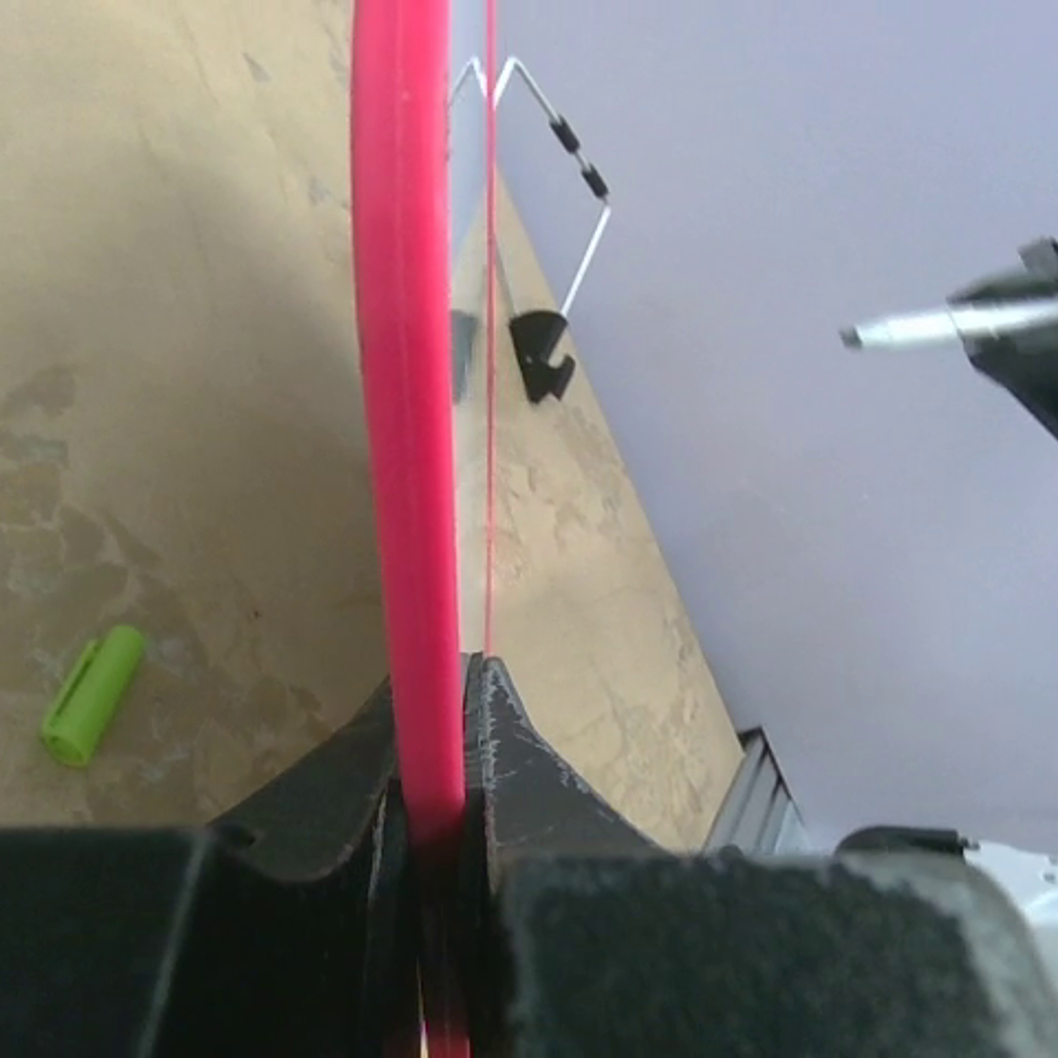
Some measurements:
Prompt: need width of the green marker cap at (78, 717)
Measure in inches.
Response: 0.6 in.

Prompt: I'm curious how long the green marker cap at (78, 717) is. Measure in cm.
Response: 4.2 cm.

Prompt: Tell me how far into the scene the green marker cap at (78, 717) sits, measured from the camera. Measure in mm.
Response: 225 mm.

